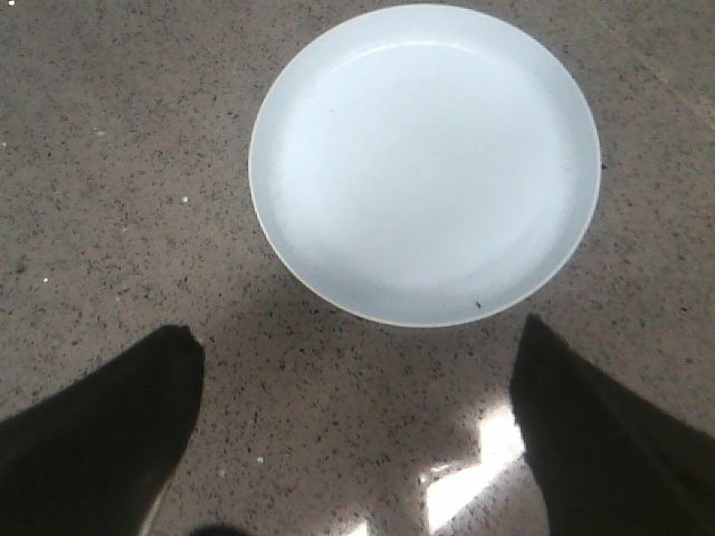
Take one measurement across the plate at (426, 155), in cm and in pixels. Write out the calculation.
Actual size ≈ 18.3 cm
Opposite edges: (249, 165), (600, 165)
Size in the image = 600 − 249 = 351 px
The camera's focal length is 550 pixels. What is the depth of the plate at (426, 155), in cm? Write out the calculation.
Depth = focal length × actual size ÷ size in the image = 550 × 18.3 ÷ 351 = 28.7 cm
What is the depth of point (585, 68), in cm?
31.8
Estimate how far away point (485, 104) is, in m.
0.31
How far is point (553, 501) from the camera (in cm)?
9.5
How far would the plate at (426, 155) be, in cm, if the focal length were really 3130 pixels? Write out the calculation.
Depth = focal length × actual size ÷ size in the image = 3130 × 18.3 ÷ 351 = 163.2 cm
